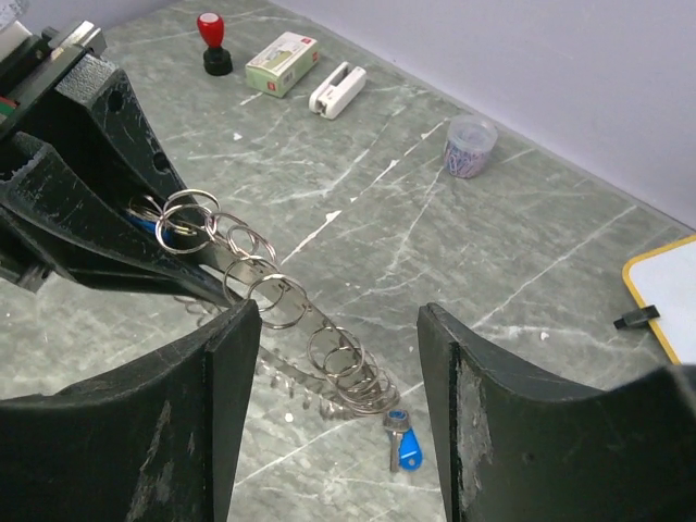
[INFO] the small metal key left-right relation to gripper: right
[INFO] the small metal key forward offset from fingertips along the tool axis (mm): 46
